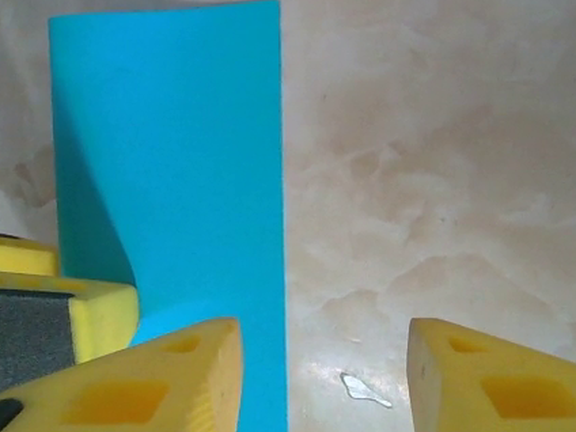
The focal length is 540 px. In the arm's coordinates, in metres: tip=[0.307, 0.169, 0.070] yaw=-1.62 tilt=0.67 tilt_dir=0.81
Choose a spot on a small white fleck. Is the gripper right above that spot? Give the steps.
Small white fleck: pixel (363, 391)
Where the gripper would land: (439, 266)
Offset right in the image ≈ -0.023 m
Offset up in the image ≈ -0.041 m
Image right, in the arm's axes = (cos(yaw), sin(yaw)) = (cos(-1.62), sin(-1.62)) = (-0.049, -0.999)
Image up, in the arm's axes = (-sin(yaw), cos(yaw)) = (0.999, -0.049)
Move = offset right × image right + offset up × image up = -0.023 × (-0.049, -0.999) + (-0.041) × (0.999, -0.049) = (-0.040, 0.025) m
New position = tip + move = (0.307, 0.169) + (-0.040, 0.025) = (0.267, 0.194) m
Length of the move = √((-0.040)² + 0.025²) = 0.047 m
Lined up (within 0.02 m)? 0.047 ≥ 0.02, so no
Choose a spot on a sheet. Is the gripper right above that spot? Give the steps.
Sheet: pixel (186, 151)
Where the gripper would land: (439, 266)
Offset right in the image ≈ -0.091 m
Offset up in the image ≈ 0.030 m
Image right, in the arm's axes = (cos(yaw), sin(yaw)) = (cos(-1.62), sin(-1.62)) = (-0.049, -0.999)
Image up, in the arm's axes = (-sin(yaw), cos(yaw)) = (0.999, -0.049)
Move = offset right × image right + offset up × image up = -0.091 × (-0.049, -0.999) + 0.030 × (0.999, -0.049) = (0.034, 0.089) m
New position = tip + move = (0.307, 0.169) + (0.034, 0.089) = (0.341, 0.258) m
Length of the move = √(0.034² + 0.089²) = 0.095 m
Lined up (within 0.02 m)? 0.095 ≥ 0.02, so no
